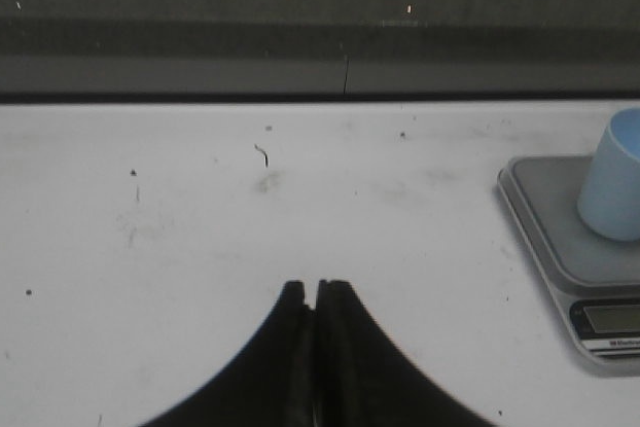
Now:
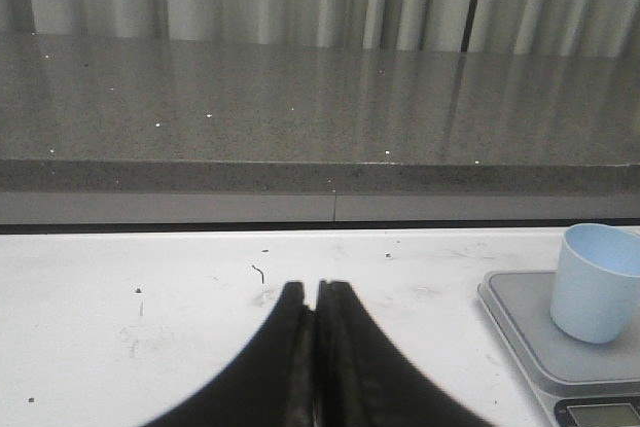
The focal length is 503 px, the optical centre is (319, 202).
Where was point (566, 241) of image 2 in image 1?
[610, 129]
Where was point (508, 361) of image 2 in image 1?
[524, 254]
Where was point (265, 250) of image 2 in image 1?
[269, 127]
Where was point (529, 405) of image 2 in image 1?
[542, 302]
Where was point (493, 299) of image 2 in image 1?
[515, 189]
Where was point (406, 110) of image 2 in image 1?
out of view
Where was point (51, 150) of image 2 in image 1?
[19, 4]
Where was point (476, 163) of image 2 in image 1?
[510, 23]
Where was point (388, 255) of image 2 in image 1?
[403, 135]
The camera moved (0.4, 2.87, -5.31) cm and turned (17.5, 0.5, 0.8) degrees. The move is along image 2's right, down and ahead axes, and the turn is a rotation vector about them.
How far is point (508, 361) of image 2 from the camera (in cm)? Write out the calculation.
In image 1: (524, 254)
Lens distortion: small
Without the rotation = (524, 254) rotated by (-17.5, -0.5, -0.8) degrees = (537, 416)
Shift in y = 416 − 361 = 55 px
Pixels from centre = 416 − 202 = 214 px
Depth = (focal length × move down − pixels from centre × move ahead) / shift = (503 × 2.87 − 214 × (-5.31)) / 55 = (1443.61 − (-1136.34)) / 55 = 2579.95 / 55 = 46.9 cm
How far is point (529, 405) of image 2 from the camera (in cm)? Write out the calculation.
In image 1: (542, 302)
Lens distortion: small
Without the rotation = (542, 302) rotated by (-17.5, -0.5, -0.8) degrees = (565, 473)
Shift in y = 473 − 405 = 68 px
Pixels from centre = 473 − 202 = 271 px
Depth = (focal length × move down − pixels from centre × move ahead) / shift = (503 × 2.87 − 271 × (-5.31)) / 68 = (1443.61 − (-1439.01)) / 68 = 2882.62 / 68 = 42.4 cm
